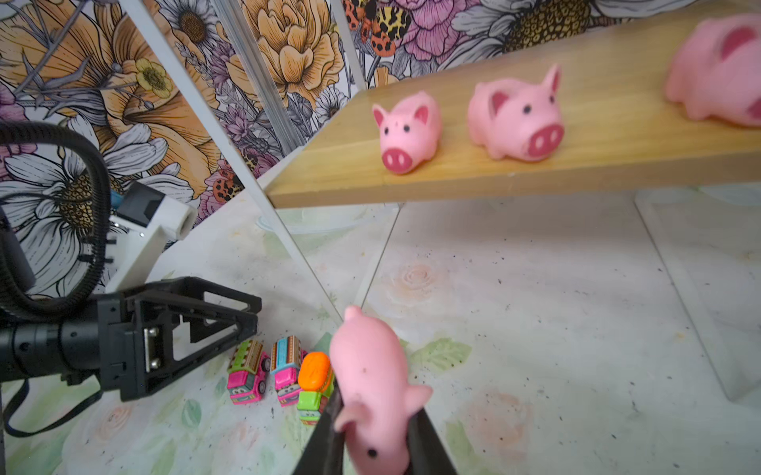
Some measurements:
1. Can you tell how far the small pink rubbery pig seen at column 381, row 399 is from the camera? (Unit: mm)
Estimated at 77 millimetres.
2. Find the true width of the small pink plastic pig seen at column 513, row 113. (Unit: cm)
It's about 3.9 centimetres across.
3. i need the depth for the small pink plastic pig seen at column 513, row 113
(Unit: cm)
The small pink plastic pig seen at column 513, row 113 sits about 11.0 centimetres away.
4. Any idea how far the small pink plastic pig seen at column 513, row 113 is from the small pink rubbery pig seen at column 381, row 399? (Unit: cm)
~11.4 centimetres
